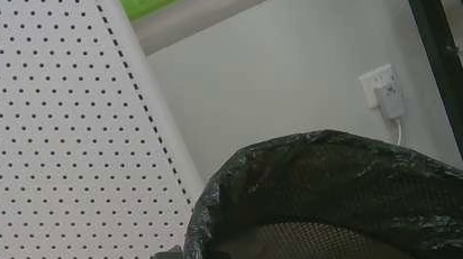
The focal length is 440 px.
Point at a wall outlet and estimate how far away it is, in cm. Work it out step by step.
Position in the image: (380, 76)
Endpoints: (364, 92), (396, 81)
Size in pixels = √((396 − 364)² + (92 − 81)²) = 34 px
Physical size ≈ 7.7 cm
Distance from the camera = focal length × physical size ÷ size in pixels = 440 × 7.7 ÷ 34 = 99.6 cm
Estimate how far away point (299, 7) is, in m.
1.046
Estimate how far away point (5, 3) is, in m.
0.503
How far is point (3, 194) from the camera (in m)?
0.544
